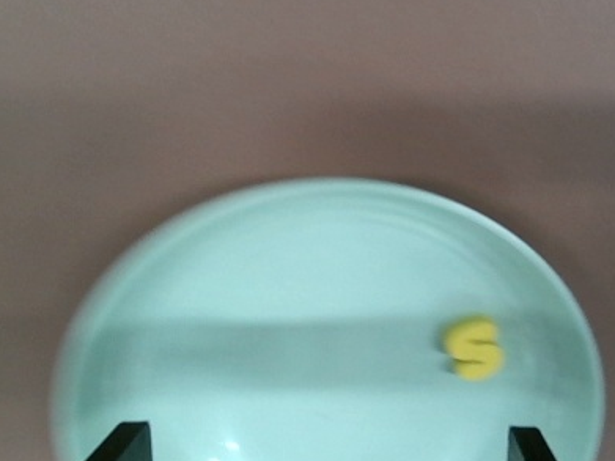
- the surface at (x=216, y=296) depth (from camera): 229 mm
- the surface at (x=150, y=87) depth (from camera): 211 mm
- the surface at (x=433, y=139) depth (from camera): 213 mm
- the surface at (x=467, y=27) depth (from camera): 200 mm
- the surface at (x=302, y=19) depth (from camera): 201 mm
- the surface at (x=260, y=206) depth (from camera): 208 mm
